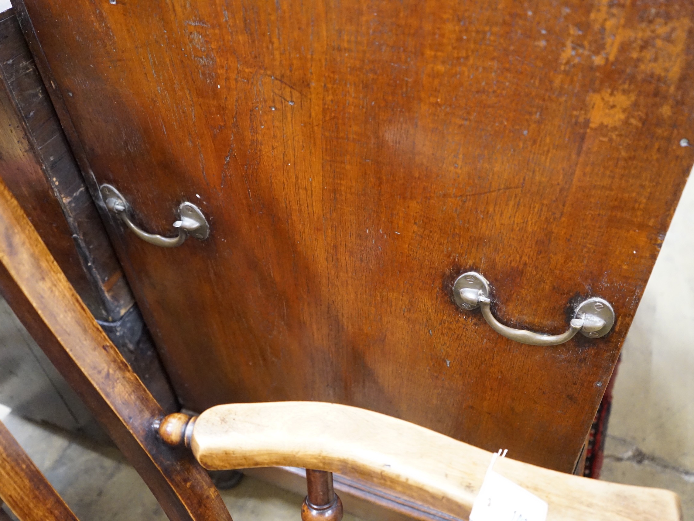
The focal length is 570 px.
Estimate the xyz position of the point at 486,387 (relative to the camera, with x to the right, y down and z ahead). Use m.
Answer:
(0.17, 0.16, 0.72)

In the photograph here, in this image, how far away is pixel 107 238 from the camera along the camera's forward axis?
853mm

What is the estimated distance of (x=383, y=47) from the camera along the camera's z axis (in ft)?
1.58

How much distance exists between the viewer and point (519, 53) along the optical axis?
1.44 feet

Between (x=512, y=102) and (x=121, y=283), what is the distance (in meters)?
0.68

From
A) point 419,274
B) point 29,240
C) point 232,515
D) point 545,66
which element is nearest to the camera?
point 545,66

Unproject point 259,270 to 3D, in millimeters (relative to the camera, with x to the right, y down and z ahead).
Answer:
(-114, 14, 751)

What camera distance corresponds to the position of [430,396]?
0.78 m

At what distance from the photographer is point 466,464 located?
1.67 feet

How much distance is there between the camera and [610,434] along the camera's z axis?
1268mm

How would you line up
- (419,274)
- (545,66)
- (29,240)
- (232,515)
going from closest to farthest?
(545,66) < (29,240) < (419,274) < (232,515)

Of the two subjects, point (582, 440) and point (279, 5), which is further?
point (582, 440)

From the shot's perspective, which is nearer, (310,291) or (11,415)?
(310,291)

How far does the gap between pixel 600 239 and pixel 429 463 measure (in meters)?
0.25

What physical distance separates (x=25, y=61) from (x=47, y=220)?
229 mm

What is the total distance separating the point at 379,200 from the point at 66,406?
0.93 m

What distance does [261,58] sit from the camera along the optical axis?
0.54 m

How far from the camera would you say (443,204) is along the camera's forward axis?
0.56 meters

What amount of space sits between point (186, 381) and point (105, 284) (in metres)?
0.27

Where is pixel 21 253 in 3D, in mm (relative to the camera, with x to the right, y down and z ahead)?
(-292, -7, 516)

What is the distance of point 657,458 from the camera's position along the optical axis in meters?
1.23

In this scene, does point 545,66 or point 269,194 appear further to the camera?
point 269,194

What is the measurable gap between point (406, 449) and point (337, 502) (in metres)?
0.15
